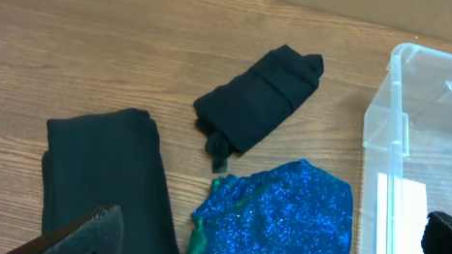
Where does the glittery blue cloth at pixel 274,216 sit laterally compared with the fingertips? Measure in inches. Leave out the unit. Use signs: + is left.

-0.1

In the direction the gripper is pointing, how far off is the glittery blue cloth at pixel 274,216? Measure in inches. Leave out the unit.

7.1

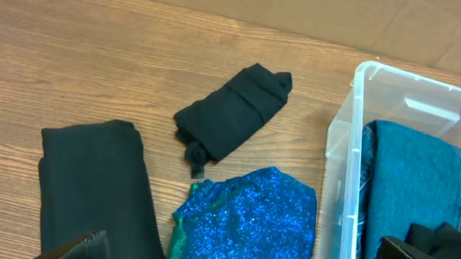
In the direction the gripper is pointing, how far off is the glittery blue cloth at pixel 243,240? Measure in inches. Leave out the unit.

6.7

